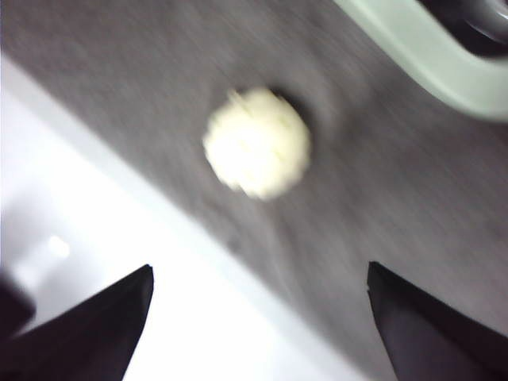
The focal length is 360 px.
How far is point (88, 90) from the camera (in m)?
0.223
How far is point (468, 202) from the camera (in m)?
0.215
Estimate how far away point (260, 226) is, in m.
0.232
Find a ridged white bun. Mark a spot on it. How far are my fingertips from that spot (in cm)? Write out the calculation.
Where the fingertips would meet: pixel (263, 275), depth ~ 12.3 cm
Ridged white bun: pixel (256, 140), depth ~ 19.0 cm
Ahead = object depth - fingertip depth = 19.0 - 12.3 = 6.7 cm
Right of the fingertips ~ -0.3 cm
Down from the fingertips ~ -5.6 cm
Straight-line distance = sqrt(ahead**2 + right**2 + down**2) = sqrt(6.7**2 + (-0.3)**2 + (-5.6)**2) = 8.7 cm
